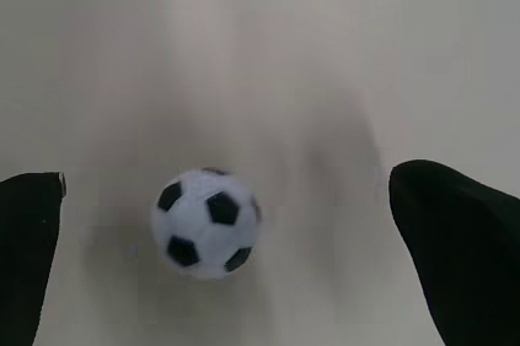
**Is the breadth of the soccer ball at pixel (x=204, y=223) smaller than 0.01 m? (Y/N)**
N

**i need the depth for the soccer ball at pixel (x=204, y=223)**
approximately 9.6 cm

